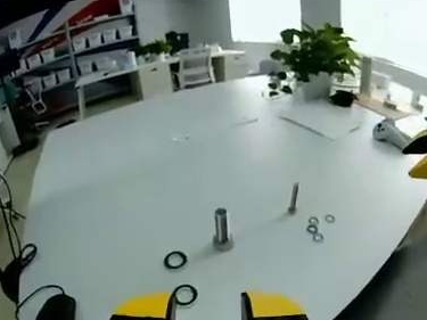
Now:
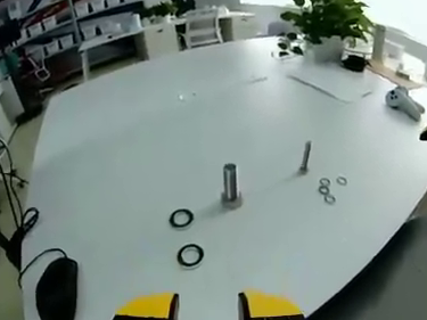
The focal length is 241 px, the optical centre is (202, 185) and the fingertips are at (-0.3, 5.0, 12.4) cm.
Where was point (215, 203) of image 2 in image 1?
[208, 245]
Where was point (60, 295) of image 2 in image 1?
out of view
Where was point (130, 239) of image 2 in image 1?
[126, 279]
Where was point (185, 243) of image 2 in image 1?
[180, 284]
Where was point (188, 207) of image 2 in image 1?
[181, 250]
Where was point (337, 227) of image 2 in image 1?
[326, 262]
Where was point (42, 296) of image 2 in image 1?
out of view
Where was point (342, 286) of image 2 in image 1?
[334, 317]
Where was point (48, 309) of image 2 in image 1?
out of view
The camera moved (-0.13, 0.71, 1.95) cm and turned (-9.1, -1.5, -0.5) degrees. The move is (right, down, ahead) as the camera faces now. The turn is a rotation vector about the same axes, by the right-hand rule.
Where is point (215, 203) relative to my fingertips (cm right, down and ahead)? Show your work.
Match in image 1: (208, 245)
Lens distortion: small
Corrected for the turn = (208, 245) rotated by (9.1, 1.5, 0.5) degrees = (214, 206)
Parallax in y = 206 − 203 = 3 px, too small to triangulate
Estimated depth ≈ 36.8 cm
Right of the camera = (x − centre x) × depth ÷ focal length = (215 − 202) × 36.8 ÷ 241 = 2.0 cm
Down from the camera = (y − centre y) × depth ÷ focal length = (203 − 185) × 36.8 ÷ 241 = 2.7 cm
Offset = (right, down, depth) − fingertips = (2.0, 2.7, 36.8) − (-0.3, 5.0, 12.4) = (2.3, -2.3, 24.4) cm
Would closing now pinch that exact spot? no
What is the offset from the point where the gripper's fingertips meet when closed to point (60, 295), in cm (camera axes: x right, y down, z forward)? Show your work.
Match in image 1: out of view, so can't triangulate
Estimated depth ≈ 25.6 cm
Right of the camera ≈ -18.8 cm
Down from the camera ≈ 14.6 cm
Offset = (right, down, depth) − fingertips = (-18.8, 14.6, 25.6) − (-0.3, 5.0, 12.4) = (-18.5, 9.6, 13.2) cm
Would closing now pinch that exact spot? no
